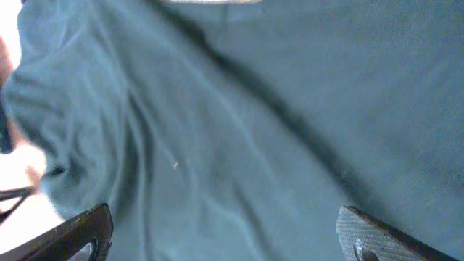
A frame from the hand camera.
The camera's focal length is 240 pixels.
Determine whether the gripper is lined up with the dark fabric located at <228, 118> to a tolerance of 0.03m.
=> Yes.
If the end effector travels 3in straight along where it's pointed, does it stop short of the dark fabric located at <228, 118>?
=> Yes.
